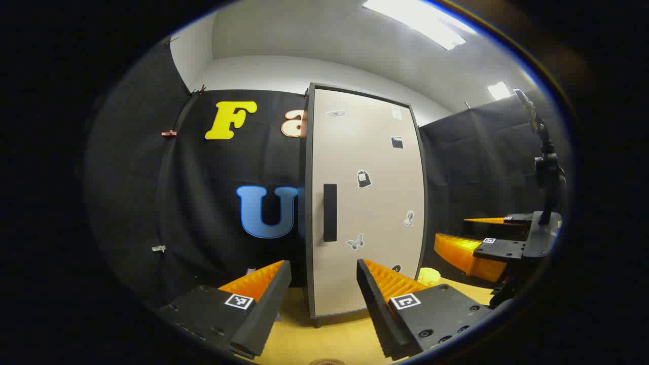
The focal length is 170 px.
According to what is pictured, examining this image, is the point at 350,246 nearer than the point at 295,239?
Yes

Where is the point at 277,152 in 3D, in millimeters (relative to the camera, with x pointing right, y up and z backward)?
(-268, 203, -880)

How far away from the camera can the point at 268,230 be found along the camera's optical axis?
0.79 metres

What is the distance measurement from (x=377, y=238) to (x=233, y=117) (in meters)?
1.01

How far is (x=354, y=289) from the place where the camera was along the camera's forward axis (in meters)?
0.36

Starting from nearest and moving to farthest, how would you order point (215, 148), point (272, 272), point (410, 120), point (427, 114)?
point (272, 272) → point (410, 120) → point (215, 148) → point (427, 114)

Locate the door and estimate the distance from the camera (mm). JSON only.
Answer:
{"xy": [367, 203], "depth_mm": 404}

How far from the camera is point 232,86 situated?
85.0 centimetres

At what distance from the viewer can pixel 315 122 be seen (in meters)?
0.42

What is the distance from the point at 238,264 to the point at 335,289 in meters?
0.62

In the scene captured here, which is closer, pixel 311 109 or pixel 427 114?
pixel 311 109

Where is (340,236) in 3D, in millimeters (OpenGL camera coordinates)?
(41, -150, -380)

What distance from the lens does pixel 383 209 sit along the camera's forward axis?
1.339 ft

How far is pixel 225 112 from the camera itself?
78.3cm

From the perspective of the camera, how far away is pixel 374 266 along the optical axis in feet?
0.41

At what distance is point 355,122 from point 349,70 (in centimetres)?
136.9

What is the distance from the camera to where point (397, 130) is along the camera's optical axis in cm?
46.1

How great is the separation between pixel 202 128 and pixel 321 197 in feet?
3.01
